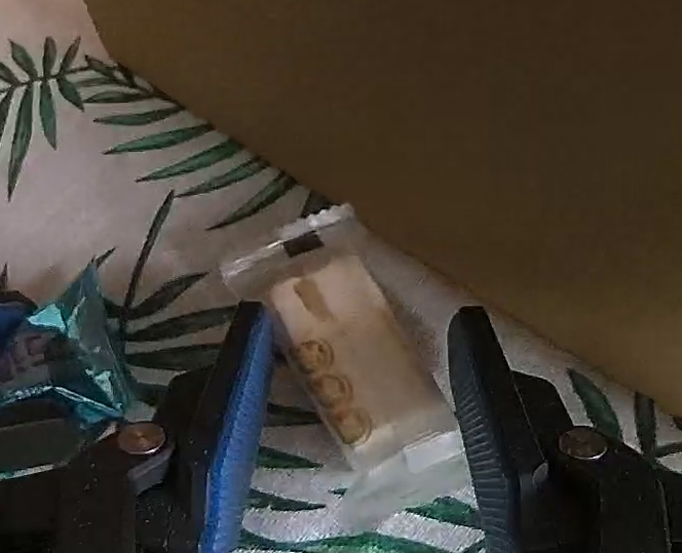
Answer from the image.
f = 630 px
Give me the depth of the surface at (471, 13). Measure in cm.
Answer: The surface at (471, 13) sits about 7.4 centimetres away.
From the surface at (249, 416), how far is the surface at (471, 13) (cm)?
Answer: Straight line: 6.9 centimetres.
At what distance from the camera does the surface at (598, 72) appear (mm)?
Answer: About 67 millimetres from the camera.
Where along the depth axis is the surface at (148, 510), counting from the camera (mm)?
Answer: The surface at (148, 510) sits about 76 millimetres away.
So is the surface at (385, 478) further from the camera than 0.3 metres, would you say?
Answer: no
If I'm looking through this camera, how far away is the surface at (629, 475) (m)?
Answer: 0.075 metres.
